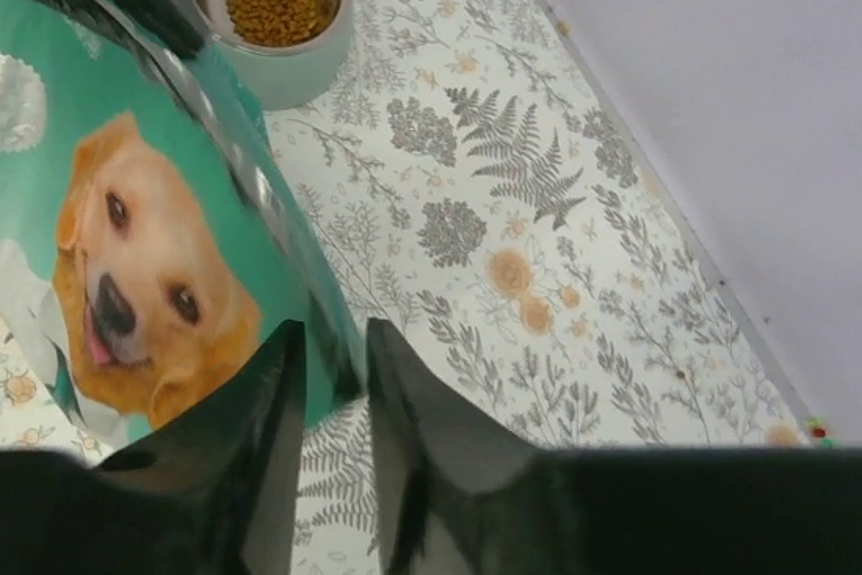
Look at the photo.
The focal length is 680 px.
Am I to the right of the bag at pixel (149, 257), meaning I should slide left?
Yes
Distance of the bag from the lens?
21.2 cm
